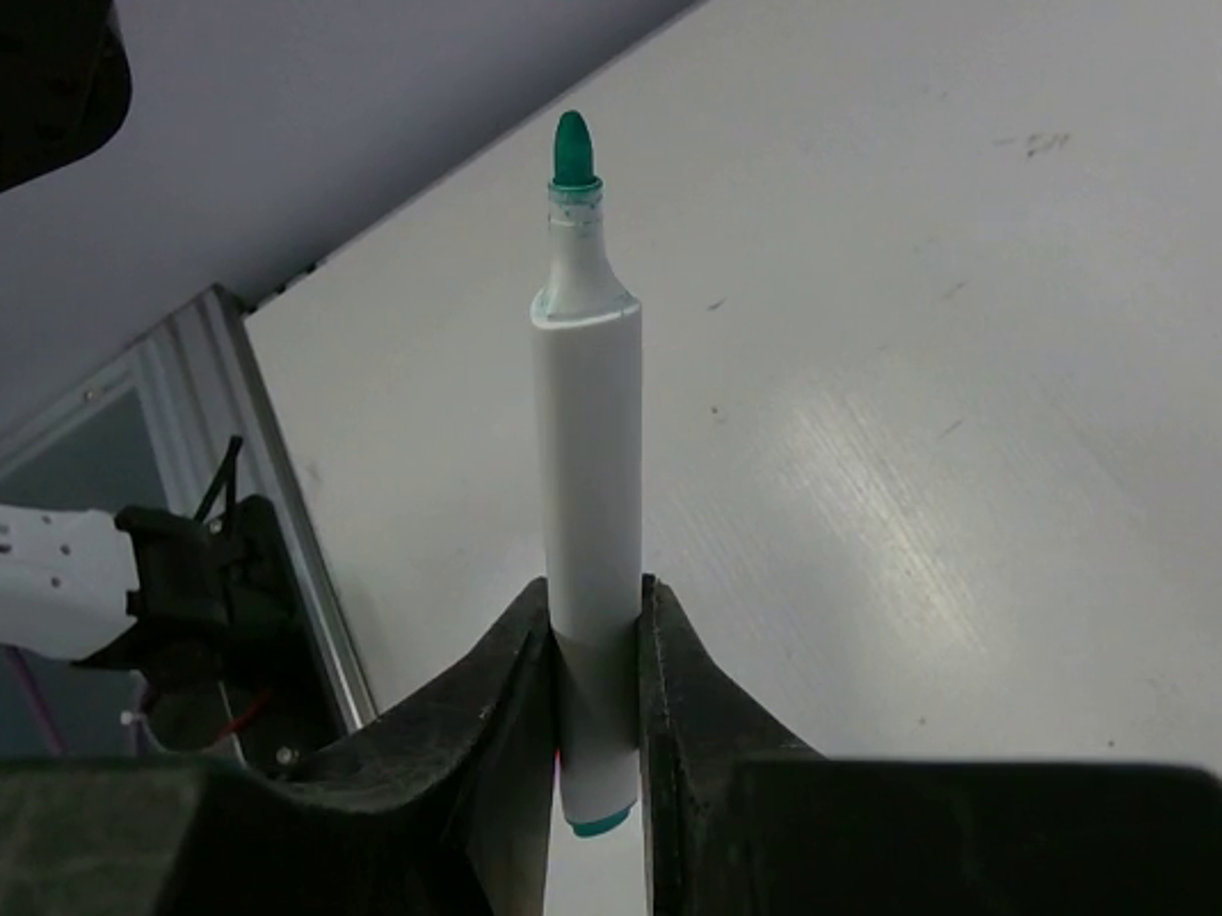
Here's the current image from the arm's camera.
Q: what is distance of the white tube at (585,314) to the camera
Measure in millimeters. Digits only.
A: 100
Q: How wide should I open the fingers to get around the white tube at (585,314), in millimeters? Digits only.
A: 13
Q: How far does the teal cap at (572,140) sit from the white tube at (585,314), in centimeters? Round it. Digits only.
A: 2
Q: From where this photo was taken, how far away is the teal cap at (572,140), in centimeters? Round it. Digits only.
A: 9
